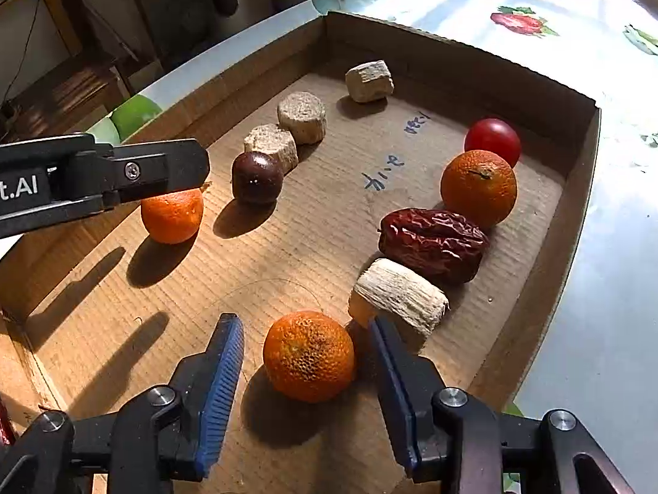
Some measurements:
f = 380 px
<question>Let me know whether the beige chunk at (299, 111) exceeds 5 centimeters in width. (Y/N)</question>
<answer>N</answer>
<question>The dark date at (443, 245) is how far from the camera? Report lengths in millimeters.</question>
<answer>136 millimeters</answer>
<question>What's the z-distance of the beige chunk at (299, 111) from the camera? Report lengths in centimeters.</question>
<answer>20.1 centimeters</answer>
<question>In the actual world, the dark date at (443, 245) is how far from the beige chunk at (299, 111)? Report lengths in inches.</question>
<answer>4.3 inches</answer>
